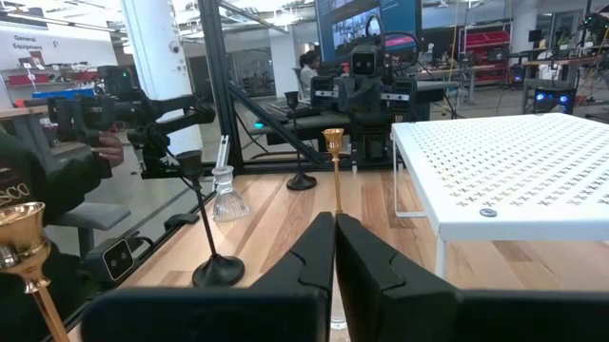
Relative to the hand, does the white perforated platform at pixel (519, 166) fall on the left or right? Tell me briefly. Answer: Looks like right.
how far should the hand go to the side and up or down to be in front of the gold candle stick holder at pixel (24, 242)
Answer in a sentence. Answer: That's 165 mm left and 40 mm down.
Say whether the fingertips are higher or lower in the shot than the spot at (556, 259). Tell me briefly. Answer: The fingertips are higher in the shot.
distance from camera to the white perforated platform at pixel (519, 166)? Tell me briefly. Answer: 256 mm or so.
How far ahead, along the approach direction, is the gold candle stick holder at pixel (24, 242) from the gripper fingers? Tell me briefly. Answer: About 50 mm along the axis.
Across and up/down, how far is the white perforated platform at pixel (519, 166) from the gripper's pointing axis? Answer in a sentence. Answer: Go 167 mm right and 29 mm down.
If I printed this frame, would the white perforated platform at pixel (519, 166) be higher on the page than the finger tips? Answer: Yes.
